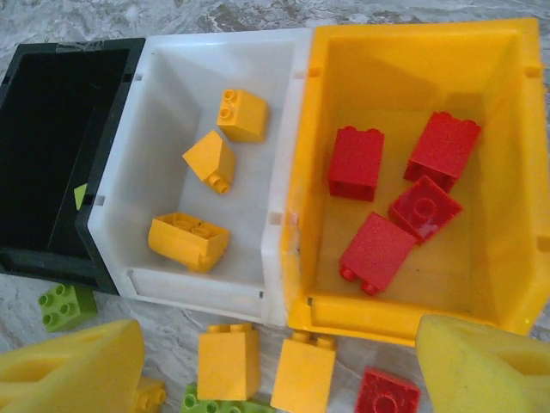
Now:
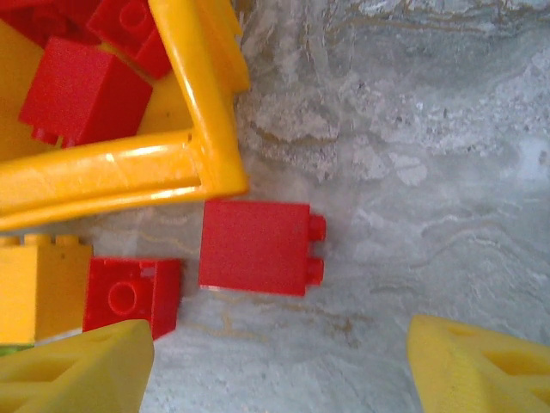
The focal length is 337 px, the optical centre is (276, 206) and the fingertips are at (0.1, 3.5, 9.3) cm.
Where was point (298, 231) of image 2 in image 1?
out of view
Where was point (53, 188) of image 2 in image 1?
[369, 322]
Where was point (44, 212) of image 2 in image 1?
[351, 332]
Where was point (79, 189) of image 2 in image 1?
[385, 328]
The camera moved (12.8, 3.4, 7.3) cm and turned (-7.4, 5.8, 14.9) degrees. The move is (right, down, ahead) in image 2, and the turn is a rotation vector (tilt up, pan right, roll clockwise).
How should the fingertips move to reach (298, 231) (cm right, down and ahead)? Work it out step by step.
Same point in image 1: out of view, so can't triangulate
Depth ≈ 11.4 cm
Right of the camera = (x − centre x) × depth / focal length = (298 − 276) × 11.4 / 337 = 0.7 cm
Down from the camera = (y − centre y) × depth / focal length = (231 − 206) × 11.4 / 337 = 0.8 cm
From the fingertips = (right, down, depth) − fingertips = (0.7, 0.8, 11.4) − (0.1, 3.5, 9.3) = (0.6, -2.7, 2.1) cm
Between the fingers? no
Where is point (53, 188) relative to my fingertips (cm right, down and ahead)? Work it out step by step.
Same point in image 1: (369, 322)
Lens distortion: small
Corrected for the turn = (369, 322) rotated by (7.4, -5.8, -14.9) degrees = (351, 252)
Shift in x = 351 − 53 = 298 px
Pixels from centre = 351 − 276 = 75 px
Depth = (focal length × move right − pixels from centre × move ahead) / shift = (337 × 12.8 − 75 × 7.3) / 298 = (4313.6 − 547.5) / 298 = 3766.1 / 298 = 12.6 cm
Right of the camera = (x − centre x) × depth / focal length = (53 − 276) × 12.6 / 337 = -8.3 cm
Down from the camera = (y − centre y) × depth / focal length = (188 − 206) × 12.6 / 337 = -0.7 cm
From the fingertips = (right, down, depth) − fingertips = (-8.3, -0.7, 12.6) − (0.1, 3.5, 9.3) = (-8.4, -4.2, 3.3) cm
Between the fingers? no
